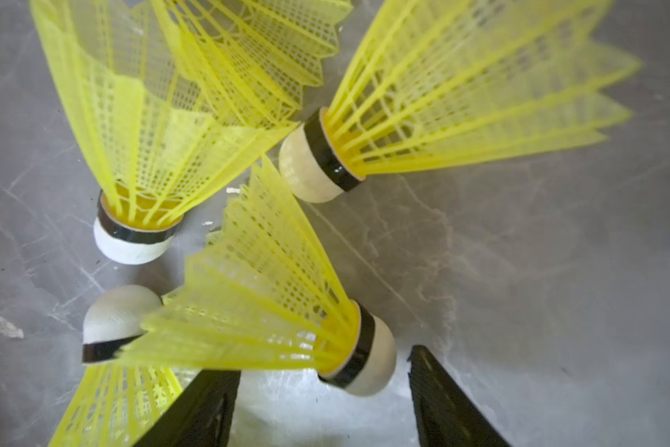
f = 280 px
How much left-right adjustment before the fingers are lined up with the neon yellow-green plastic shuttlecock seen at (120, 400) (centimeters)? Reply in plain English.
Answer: It comes to 7.0 cm left.
